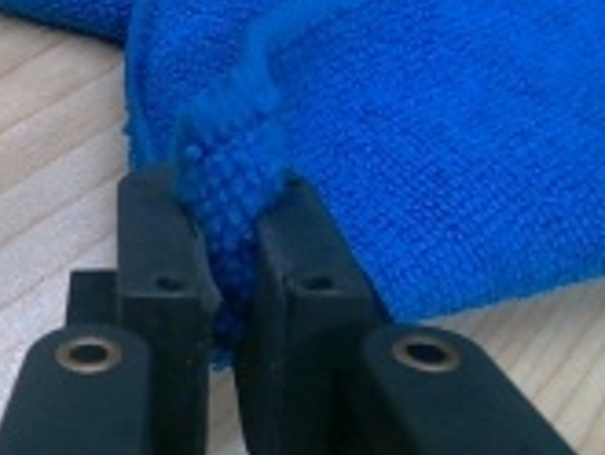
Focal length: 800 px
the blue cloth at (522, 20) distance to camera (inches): 6.9
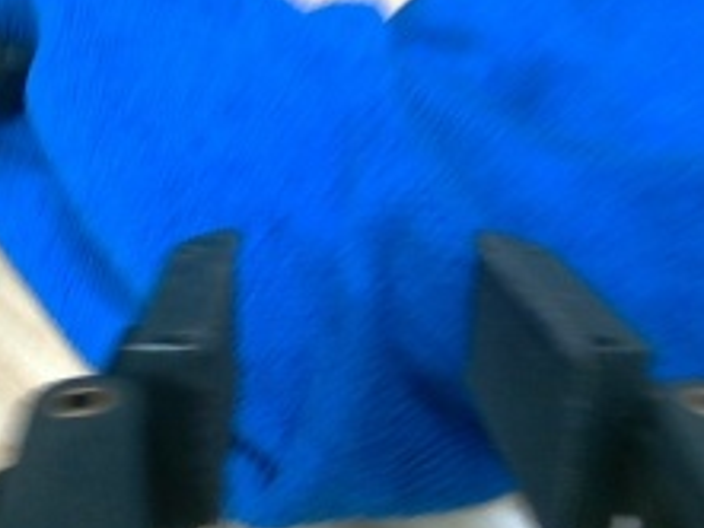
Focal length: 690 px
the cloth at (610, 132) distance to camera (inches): 6.8
